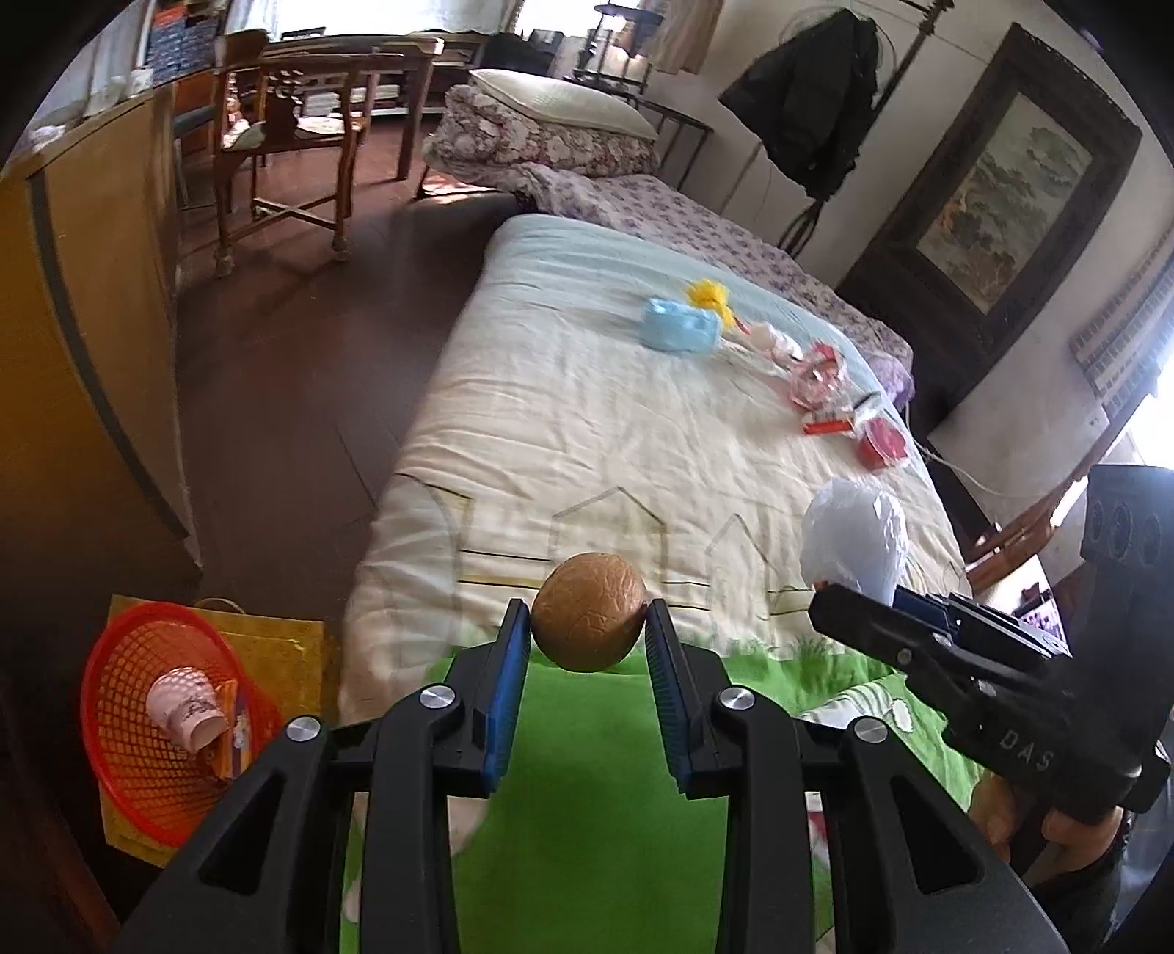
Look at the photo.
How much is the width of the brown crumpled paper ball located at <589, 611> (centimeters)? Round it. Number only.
3
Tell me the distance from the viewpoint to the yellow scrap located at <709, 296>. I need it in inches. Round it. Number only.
14
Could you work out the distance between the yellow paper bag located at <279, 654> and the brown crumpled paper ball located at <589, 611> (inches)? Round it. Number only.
20
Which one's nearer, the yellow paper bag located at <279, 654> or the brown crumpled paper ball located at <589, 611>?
brown crumpled paper ball
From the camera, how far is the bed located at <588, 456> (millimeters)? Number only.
251
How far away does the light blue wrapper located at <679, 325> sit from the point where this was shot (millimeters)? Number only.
325
